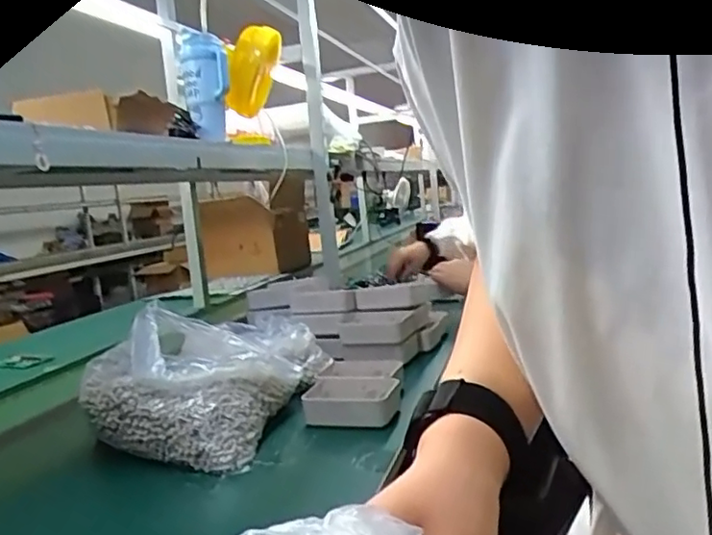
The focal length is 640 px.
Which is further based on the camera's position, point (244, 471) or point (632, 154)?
point (244, 471)

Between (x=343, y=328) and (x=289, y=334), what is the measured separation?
12.5 cm

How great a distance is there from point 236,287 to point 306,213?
73.0 centimetres

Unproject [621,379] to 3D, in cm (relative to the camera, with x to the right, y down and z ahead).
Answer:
(10.0, 4.2, 24.3)

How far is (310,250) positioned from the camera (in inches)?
114.12

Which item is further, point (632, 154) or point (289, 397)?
point (289, 397)

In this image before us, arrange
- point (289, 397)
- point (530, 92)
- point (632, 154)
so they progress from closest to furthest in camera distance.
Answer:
point (632, 154) → point (530, 92) → point (289, 397)

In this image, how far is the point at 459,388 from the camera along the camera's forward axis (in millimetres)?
320

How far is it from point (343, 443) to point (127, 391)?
28.8 cm

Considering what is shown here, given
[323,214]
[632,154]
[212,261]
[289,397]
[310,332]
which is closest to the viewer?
[632,154]

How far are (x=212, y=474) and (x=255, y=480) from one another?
5.4cm

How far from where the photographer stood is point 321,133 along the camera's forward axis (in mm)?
1809

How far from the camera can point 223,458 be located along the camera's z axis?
0.781m

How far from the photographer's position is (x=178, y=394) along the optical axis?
815mm

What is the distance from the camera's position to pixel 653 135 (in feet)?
0.667

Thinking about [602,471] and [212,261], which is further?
[212,261]

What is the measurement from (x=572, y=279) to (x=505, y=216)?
38mm

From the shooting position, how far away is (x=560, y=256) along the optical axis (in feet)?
0.795

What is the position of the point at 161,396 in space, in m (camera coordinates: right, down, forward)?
(-0.250, 0.167, 0.829)

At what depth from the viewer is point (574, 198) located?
0.756 ft

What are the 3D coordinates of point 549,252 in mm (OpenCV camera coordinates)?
(74, -6, 246)

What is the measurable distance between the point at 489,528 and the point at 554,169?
0.145m

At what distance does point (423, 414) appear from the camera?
324mm
